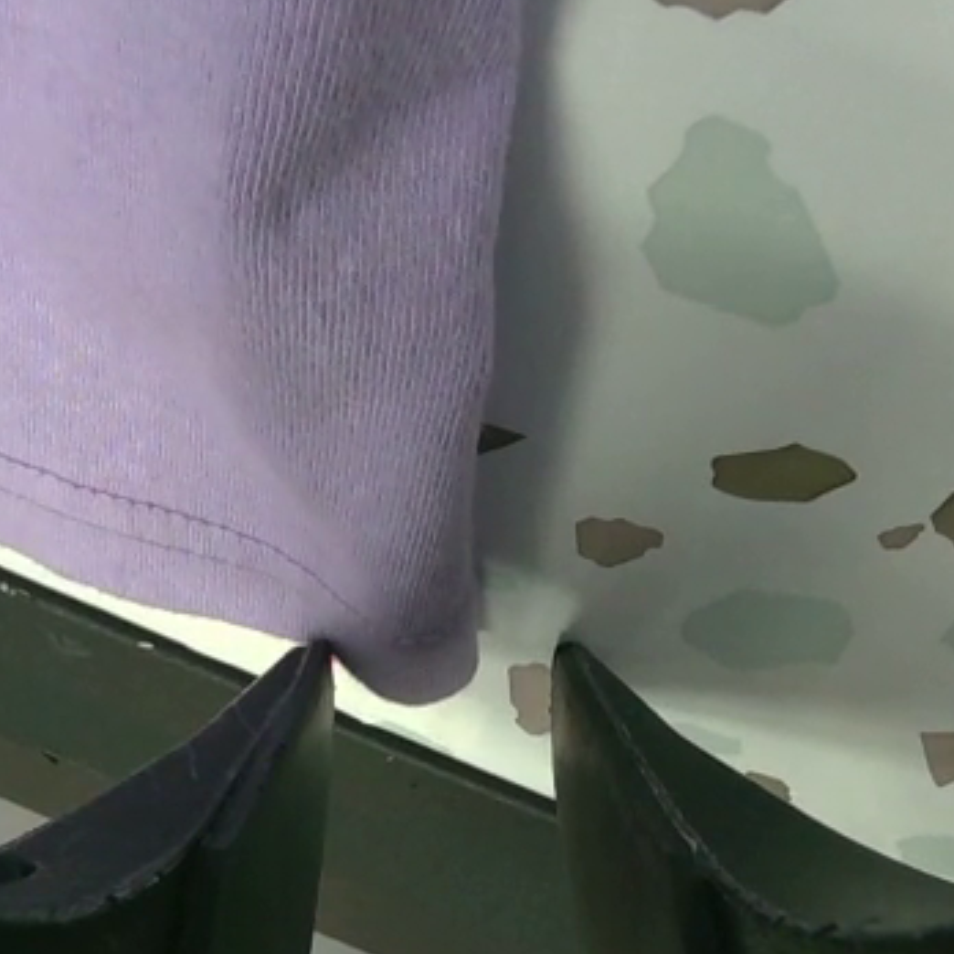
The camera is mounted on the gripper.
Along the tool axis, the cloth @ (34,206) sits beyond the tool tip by 1.1 centimetres.
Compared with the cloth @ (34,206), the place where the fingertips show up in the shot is lower.
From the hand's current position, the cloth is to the left.
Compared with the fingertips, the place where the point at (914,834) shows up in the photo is lower.
